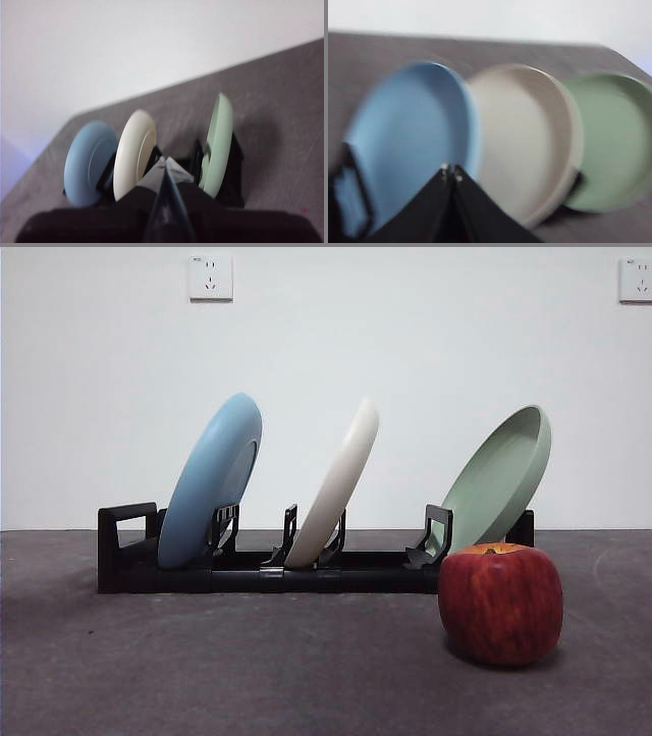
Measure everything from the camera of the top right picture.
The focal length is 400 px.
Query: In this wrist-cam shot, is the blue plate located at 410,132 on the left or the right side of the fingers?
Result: left
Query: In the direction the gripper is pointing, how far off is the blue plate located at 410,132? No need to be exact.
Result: 11 in
